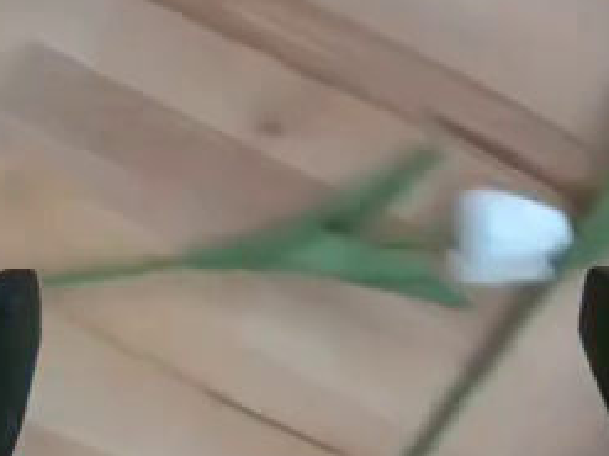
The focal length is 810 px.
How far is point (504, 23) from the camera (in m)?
0.298
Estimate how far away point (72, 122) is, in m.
0.295
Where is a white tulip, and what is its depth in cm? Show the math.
Position in the image: (516, 230)
Endpoints: (457, 237), (573, 237)
Span in pixels = 573 - 457 = 116 px
Actual span ≈ 4.6 cm
Distance from the camera = focal length × actual span / span in pixels = 810 × 4.6 / 116 = 32.1 cm
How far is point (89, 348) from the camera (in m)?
0.312
